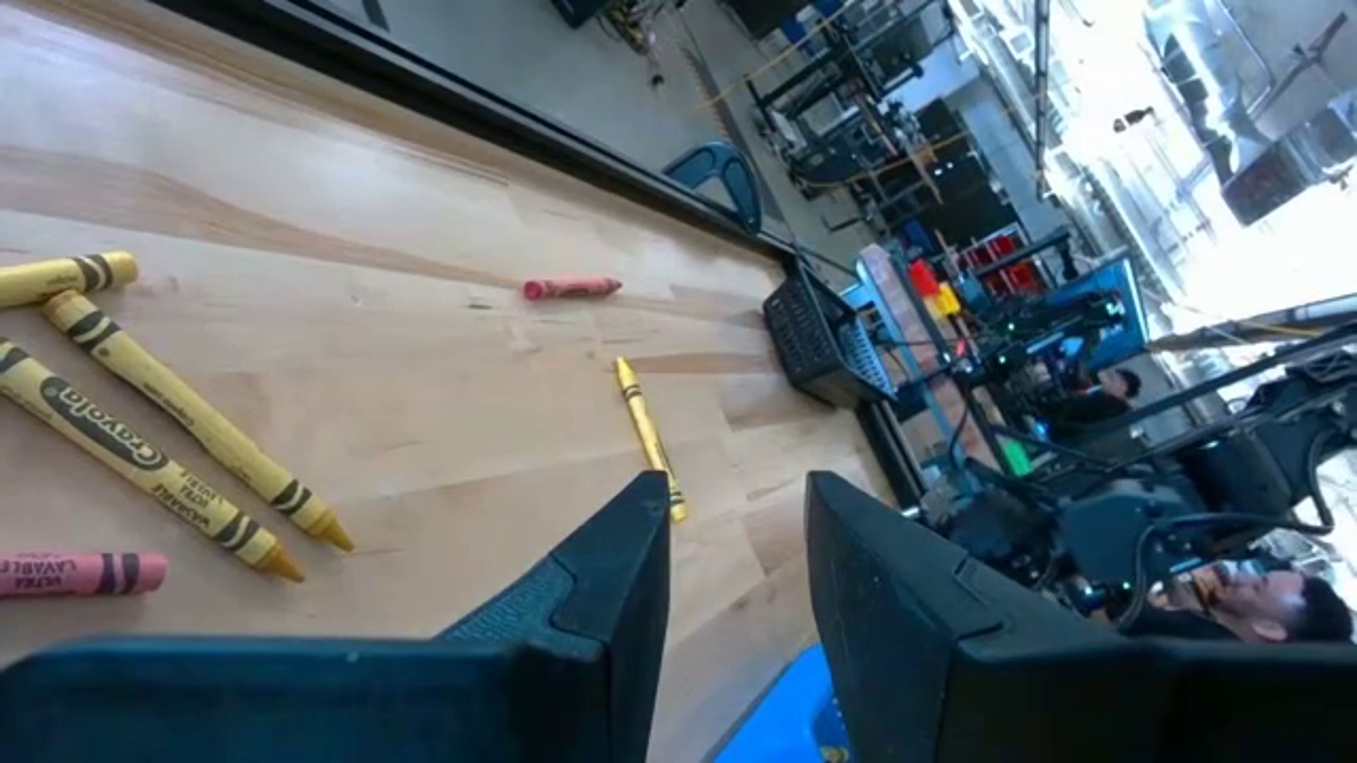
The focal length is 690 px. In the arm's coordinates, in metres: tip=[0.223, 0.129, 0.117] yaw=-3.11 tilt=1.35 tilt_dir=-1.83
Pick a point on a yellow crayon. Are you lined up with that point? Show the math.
Yellow crayon: at (73, 314)
Going straight down, the gripper lands at: (286, 731)
Gap right in the picture ≈ -0.092 m
Gap up in the picture ≈ 0.065 m
Picture right, in the arm's axes = (cos(yaw), sin(yaw)) = (cos(-3.11), sin(-3.11)) = (-1.000, -0.032)
Picture up, in the arm's axes = (-sin(yaw), cos(yaw)) = (0.032, -1.000)
Move = gap right × picture right + gap up × picture up = -0.092 × (-1.000, -0.032) + 0.065 × (0.032, -1.000) = (0.094, -0.062) m
Goal = tip + move = (0.223, 0.129) + (0.094, -0.062) = (0.317, 0.067) m
Length of the move = √(0.094² + (-0.062)²) = 0.113 m
Lined up (within 0.02 m)? 0.113 ≥ 0.02, so no
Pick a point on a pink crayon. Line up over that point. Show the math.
Pink crayon: at (39, 573)
Going straight down, the gripper lands at: (286, 731)
Gap right in the picture ≈ -0.063 m
Gap up in the picture ≈ 0.008 m
Picture right, in the arm's axes = (cos(yaw), sin(yaw)) = (cos(-3.11), sin(-3.11)) = (-1.000, -0.032)
Picture up, in the arm's axes = (-sin(yaw), cos(yaw)) = (0.032, -1.000)
Move = gap right × picture right + gap up × picture up = -0.063 × (-1.000, -0.032) + 0.008 × (0.032, -1.000) = (0.063, -0.006) m
Goal = tip + move = (0.223, 0.129) + (0.063, -0.006) = (0.286, 0.123) m
Length of the move = √(0.063² + (-0.006)²) = 0.063 m
Lined up before moving (within 0.02 m)? 0.063 ≥ 0.02, so no
